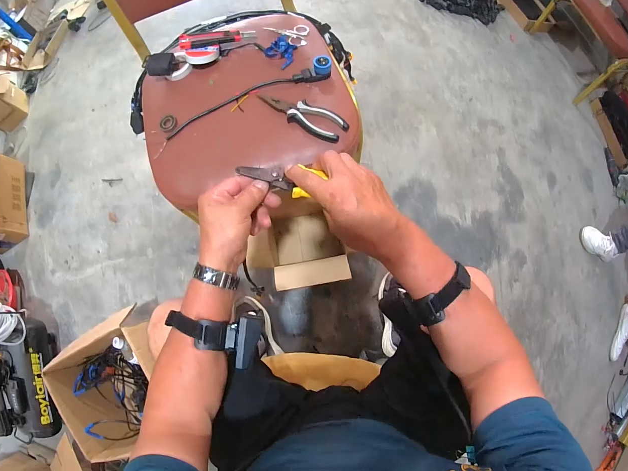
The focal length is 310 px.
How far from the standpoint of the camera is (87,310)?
87.5 centimetres

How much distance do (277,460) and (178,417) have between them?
12.9 centimetres

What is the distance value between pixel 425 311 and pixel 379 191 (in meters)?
0.148

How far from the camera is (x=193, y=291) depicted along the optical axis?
337 mm

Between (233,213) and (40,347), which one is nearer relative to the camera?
(233,213)

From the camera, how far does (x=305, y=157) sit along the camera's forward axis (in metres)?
0.478

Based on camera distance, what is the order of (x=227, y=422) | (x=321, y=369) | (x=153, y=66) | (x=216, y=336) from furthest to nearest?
(x=321, y=369)
(x=153, y=66)
(x=227, y=422)
(x=216, y=336)

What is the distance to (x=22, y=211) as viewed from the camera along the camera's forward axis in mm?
906

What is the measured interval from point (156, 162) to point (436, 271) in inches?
18.77

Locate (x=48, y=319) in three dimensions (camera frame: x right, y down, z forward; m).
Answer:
(-1.061, 0.374, 0.884)

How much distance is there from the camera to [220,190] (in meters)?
0.362

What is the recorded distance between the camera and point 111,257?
0.920 m

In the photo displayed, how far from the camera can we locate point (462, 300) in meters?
0.316

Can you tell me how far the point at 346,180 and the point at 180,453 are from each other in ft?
1.162

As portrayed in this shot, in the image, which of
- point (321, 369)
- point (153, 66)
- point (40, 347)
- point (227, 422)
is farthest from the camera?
point (40, 347)

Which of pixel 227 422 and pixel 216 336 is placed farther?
pixel 227 422

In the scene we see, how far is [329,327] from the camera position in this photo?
2.895ft

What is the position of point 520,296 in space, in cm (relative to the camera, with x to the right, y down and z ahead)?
(71.2, 21.2, 87.1)

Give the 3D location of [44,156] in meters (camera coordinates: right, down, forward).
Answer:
(-1.208, -0.351, 0.968)

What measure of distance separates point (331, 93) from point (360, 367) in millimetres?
538

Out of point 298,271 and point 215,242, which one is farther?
point 298,271

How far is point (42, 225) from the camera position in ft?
3.076

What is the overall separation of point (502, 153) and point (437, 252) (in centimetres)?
87.4
